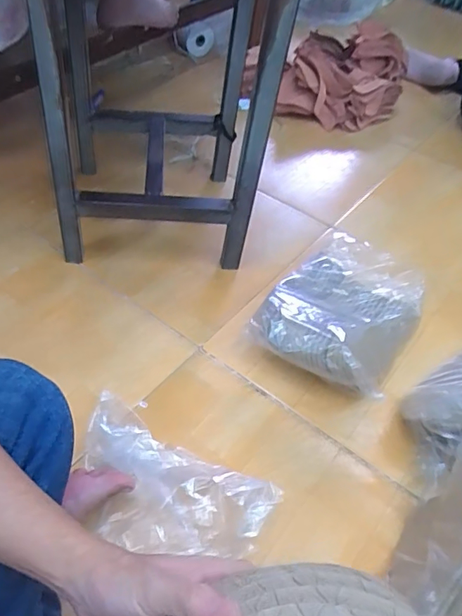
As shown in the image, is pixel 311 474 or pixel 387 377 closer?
pixel 311 474

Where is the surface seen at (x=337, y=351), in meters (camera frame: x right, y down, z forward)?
(0.136, 0.059, 0.654)

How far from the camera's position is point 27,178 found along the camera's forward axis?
990mm

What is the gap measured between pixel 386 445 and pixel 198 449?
250mm

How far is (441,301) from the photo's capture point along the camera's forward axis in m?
0.871

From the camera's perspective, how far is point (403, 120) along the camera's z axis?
4.252 ft

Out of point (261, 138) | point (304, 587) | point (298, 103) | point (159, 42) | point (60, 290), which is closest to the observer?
point (304, 587)

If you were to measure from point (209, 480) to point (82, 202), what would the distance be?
450 mm

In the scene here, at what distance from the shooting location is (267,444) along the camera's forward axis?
0.631m

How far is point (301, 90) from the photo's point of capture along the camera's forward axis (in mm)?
1200

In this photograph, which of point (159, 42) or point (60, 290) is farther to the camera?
point (159, 42)

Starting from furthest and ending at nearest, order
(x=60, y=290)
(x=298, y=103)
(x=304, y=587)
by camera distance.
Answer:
(x=298, y=103)
(x=60, y=290)
(x=304, y=587)

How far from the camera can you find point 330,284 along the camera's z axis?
0.799 metres

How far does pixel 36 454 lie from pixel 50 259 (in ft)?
1.682

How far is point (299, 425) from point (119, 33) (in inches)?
34.01

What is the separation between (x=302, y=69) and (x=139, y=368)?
0.869 metres

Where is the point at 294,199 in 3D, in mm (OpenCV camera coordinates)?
(124, -218, 1039)

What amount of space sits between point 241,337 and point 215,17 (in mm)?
1005

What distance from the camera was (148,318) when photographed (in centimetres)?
73.9

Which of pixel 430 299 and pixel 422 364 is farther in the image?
pixel 430 299

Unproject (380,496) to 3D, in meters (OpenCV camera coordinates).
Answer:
(0.181, 0.233, 0.610)

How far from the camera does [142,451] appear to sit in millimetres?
564

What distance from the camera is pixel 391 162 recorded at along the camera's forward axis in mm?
1153
